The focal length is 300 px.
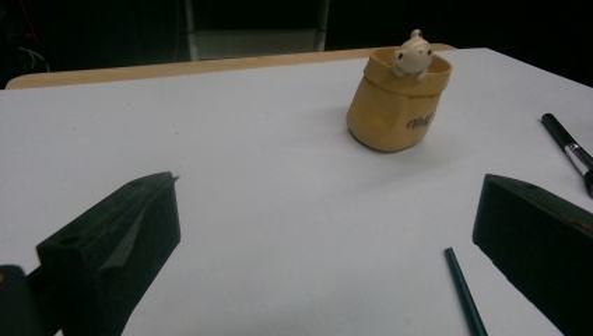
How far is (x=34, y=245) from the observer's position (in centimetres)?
17.7

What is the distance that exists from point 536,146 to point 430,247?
223mm

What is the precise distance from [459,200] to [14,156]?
35.5 centimetres

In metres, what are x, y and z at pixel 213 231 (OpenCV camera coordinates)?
(-0.055, 0.041, 0.198)

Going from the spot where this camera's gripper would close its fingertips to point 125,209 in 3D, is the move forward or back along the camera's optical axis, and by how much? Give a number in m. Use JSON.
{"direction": "back", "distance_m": 0.047}

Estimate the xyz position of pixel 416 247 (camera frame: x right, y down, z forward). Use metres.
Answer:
(0.081, 0.053, 0.205)

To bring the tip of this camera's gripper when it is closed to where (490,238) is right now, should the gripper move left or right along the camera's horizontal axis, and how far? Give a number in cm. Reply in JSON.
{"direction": "right", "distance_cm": 4.6}

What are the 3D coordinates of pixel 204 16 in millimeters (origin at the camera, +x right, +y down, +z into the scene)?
(-469, -774, 1531)

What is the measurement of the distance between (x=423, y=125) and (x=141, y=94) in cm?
29.8

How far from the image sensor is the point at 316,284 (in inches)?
6.94

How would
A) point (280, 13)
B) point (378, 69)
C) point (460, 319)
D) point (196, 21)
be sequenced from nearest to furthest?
1. point (460, 319)
2. point (378, 69)
3. point (196, 21)
4. point (280, 13)

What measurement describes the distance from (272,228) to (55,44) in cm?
180.3

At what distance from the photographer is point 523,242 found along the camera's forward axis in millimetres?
76

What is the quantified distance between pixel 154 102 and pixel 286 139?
5.97 inches

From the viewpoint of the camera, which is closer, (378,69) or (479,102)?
(378,69)

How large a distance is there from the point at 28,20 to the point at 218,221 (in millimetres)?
1806

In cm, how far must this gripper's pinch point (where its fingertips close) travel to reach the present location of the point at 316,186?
13.1

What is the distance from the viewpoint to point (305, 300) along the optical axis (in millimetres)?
169

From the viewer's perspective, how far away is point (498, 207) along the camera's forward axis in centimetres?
8.4

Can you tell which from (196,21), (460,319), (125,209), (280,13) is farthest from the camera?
(280,13)

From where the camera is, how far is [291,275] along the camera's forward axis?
180 millimetres

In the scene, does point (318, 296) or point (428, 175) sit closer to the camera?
point (318, 296)

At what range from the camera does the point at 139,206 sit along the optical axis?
0.070 metres

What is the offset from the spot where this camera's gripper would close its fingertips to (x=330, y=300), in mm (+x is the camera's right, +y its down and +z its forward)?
(9, 66, 57)

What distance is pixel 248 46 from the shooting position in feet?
5.591

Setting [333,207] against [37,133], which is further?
[37,133]

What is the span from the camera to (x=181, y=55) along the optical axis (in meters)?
1.604
